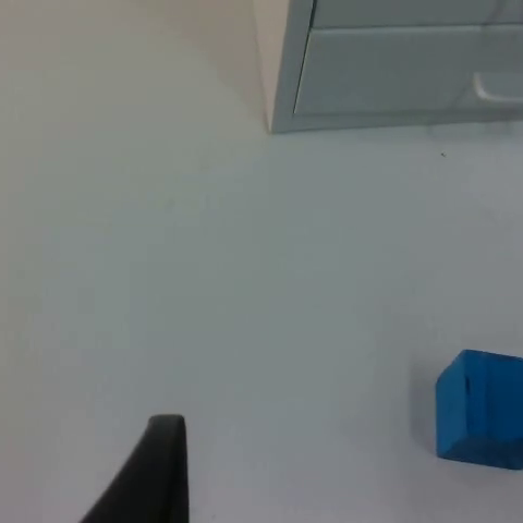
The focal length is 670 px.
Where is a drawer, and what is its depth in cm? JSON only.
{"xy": [399, 70], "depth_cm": 47.1}
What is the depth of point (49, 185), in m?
0.49
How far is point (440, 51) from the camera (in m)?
0.46
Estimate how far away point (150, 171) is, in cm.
49.8
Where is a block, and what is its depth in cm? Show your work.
Location: (490, 394)
Opposite edges: (491, 353), (491, 465)
Span in pixels = 465 - 353 = 112 px
True span ≈ 6.6 cm
Depth = focal length * true span / span in pixels = 670 * 6.6 / 112 = 39.5 cm
